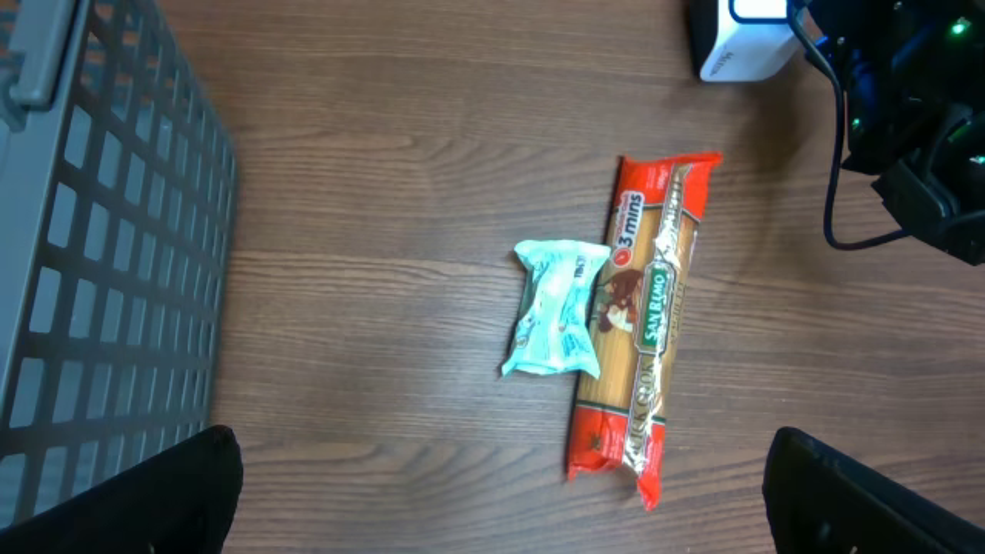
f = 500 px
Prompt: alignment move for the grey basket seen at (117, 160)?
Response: Pointing the fingers straight at the grey basket calls for a shift of 19.4 cm left and 1.5 cm up.

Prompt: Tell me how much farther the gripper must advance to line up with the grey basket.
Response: The approach-axis offset between the TCP and the grey basket is 18.2 cm.

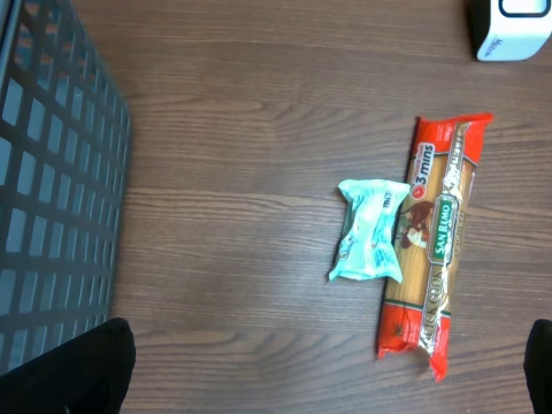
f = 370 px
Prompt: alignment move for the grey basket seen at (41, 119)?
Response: Pointing the fingers straight at the grey basket calls for a shift of 19.5 cm left and 1.5 cm up.

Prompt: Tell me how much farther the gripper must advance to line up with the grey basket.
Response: The approach-axis offset between the TCP and the grey basket is 18.4 cm.

